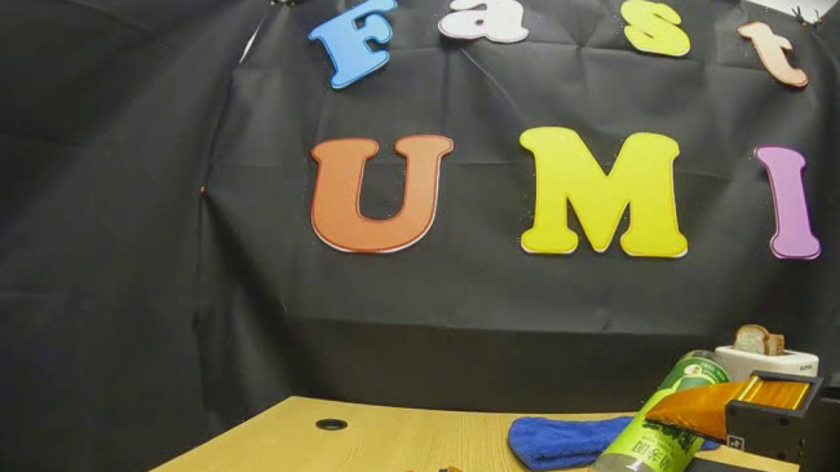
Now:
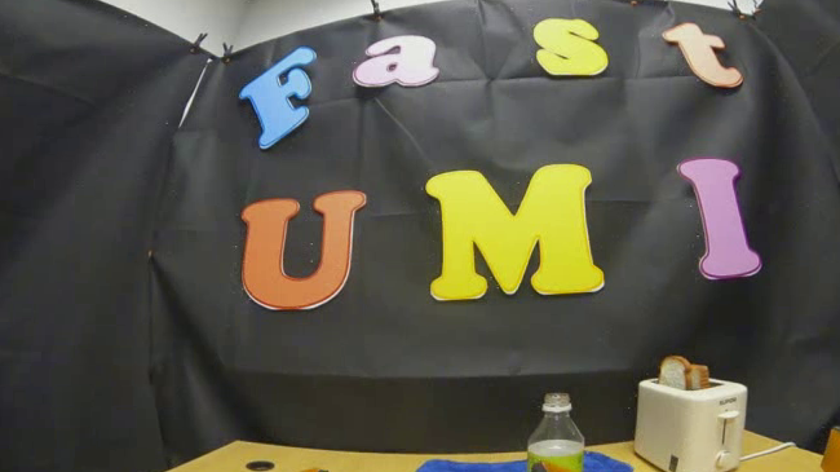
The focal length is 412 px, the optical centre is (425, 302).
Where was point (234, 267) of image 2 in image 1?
[302, 205]
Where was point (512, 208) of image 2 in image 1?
[605, 169]
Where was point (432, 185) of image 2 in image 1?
[525, 138]
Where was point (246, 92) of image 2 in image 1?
[316, 33]
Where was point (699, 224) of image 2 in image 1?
[771, 206]
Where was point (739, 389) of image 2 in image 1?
[812, 359]
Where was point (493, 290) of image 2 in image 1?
[583, 246]
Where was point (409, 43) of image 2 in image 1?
[495, 2]
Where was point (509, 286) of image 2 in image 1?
[599, 244]
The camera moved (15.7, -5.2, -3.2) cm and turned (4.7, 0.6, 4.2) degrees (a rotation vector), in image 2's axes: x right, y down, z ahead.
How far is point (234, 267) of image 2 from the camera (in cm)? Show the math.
In image 1: (302, 205)
Lens distortion: too large to triangulate
Estimated depth ≈ 91.6 cm
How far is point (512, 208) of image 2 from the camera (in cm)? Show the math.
In image 1: (605, 169)
Lens distortion: too large to triangulate
Estimated depth ≈ 80.1 cm
